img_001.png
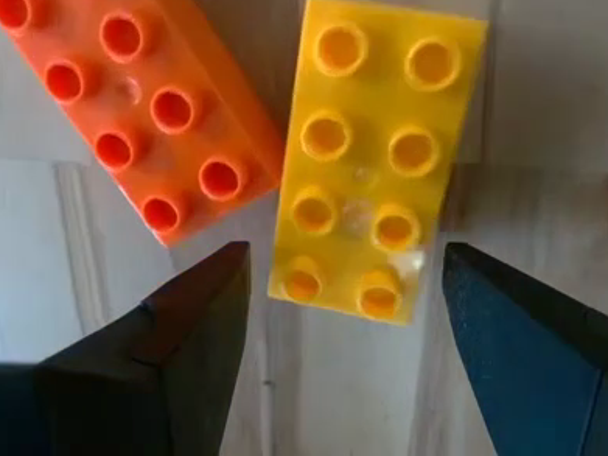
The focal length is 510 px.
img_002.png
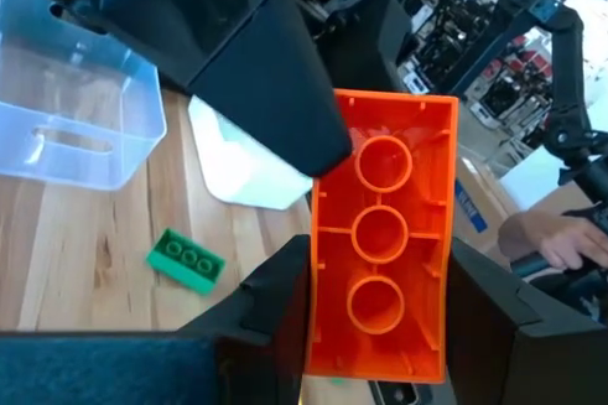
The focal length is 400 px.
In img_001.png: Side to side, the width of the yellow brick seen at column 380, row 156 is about 3.1cm.
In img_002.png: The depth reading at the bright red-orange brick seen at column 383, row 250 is 9.7cm.
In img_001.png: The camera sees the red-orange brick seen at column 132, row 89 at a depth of 10.0cm.
